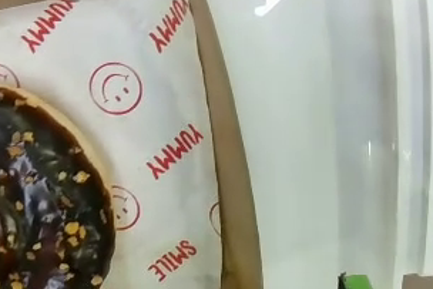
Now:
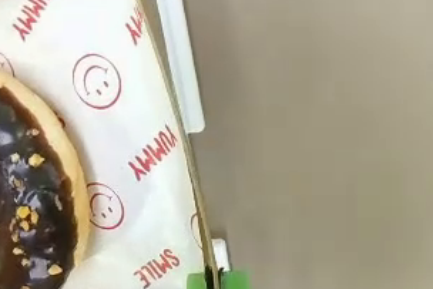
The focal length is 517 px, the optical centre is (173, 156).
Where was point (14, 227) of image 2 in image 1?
moved
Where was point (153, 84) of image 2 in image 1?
moved
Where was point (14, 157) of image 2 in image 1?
moved
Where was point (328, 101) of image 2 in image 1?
out of view
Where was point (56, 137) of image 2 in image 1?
moved
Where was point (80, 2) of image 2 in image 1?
moved
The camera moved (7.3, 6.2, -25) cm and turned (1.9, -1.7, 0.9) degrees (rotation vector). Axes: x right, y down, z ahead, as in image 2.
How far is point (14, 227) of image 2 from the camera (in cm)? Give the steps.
In image 1: it moved, so can't triangulate
Estimated depth: about 14.7 cm
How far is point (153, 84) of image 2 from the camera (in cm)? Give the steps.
In image 1: it moved, so can't triangulate
Estimated depth: about 14.7 cm
